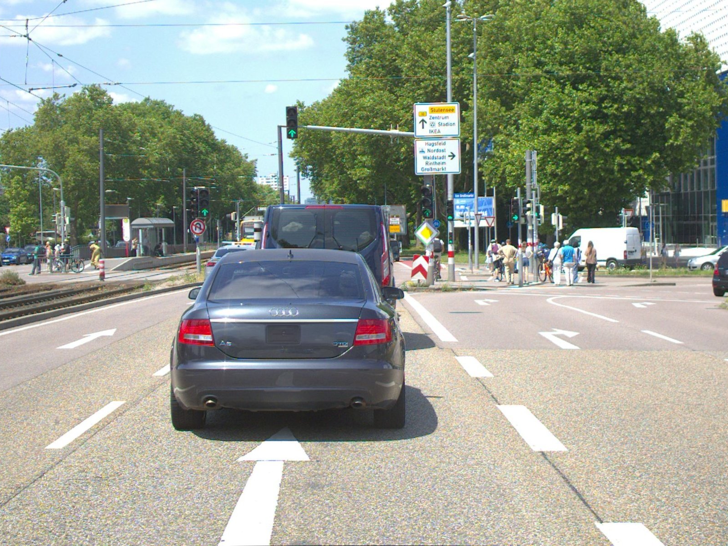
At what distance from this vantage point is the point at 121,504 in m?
9.08

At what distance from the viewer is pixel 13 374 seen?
1756 cm

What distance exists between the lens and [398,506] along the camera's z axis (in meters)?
9.02

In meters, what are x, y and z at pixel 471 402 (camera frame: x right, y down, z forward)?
(1.01, 1.20, 14.54)

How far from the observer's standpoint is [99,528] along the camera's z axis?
8348 mm

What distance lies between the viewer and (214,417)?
39.3 feet

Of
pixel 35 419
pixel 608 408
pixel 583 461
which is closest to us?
pixel 583 461

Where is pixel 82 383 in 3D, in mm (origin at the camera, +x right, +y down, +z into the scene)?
(-2972, 1160, 16426)

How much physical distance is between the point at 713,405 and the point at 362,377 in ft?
14.8

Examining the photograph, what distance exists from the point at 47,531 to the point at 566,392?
8180 mm

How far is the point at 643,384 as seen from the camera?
1656 cm

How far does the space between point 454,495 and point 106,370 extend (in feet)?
30.8

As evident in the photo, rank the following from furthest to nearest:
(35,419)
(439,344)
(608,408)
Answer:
(439,344) → (608,408) → (35,419)

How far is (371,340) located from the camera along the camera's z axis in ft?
37.6

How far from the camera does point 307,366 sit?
37.4 ft

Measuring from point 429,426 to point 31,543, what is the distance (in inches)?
210

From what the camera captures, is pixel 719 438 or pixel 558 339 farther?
pixel 558 339

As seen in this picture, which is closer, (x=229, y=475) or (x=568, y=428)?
(x=229, y=475)

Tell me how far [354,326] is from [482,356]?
866 centimetres

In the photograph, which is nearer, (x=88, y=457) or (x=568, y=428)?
(x=88, y=457)

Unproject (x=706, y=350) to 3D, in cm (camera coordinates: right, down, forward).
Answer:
(480, 108, 2183)

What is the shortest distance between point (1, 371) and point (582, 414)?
739cm

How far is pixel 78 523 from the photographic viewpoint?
8.45 metres
